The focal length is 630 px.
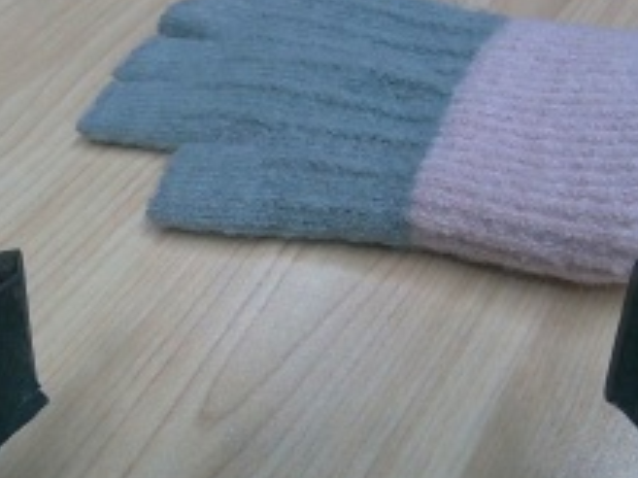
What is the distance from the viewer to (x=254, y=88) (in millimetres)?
180

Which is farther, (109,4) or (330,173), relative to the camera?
(109,4)

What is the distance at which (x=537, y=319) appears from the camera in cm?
13.6

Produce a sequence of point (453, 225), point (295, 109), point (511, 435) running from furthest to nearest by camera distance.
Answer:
point (295, 109) > point (453, 225) > point (511, 435)

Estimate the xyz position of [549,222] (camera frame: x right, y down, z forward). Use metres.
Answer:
(0.047, -0.003, 0.135)

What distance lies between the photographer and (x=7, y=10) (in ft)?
0.817

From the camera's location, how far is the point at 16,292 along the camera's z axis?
0.287ft

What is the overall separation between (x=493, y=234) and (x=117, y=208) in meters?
0.096

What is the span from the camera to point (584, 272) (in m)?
0.135

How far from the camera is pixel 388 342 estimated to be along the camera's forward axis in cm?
13.5

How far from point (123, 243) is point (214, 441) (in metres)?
0.061

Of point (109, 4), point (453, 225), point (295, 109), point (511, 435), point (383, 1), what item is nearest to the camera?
point (511, 435)

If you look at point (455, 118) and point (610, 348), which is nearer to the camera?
point (610, 348)

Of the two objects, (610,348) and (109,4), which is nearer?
(610,348)

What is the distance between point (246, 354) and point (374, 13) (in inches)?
4.55

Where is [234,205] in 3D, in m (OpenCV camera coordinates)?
(-0.021, -0.008, 0.157)

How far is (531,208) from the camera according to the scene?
138mm

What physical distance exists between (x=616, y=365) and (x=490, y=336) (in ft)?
0.138

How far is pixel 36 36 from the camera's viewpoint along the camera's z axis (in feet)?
0.764

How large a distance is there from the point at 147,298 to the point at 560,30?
0.129m

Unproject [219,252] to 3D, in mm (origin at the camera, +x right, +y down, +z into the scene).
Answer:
(-25, 3, 155)

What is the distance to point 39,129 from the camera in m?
0.194
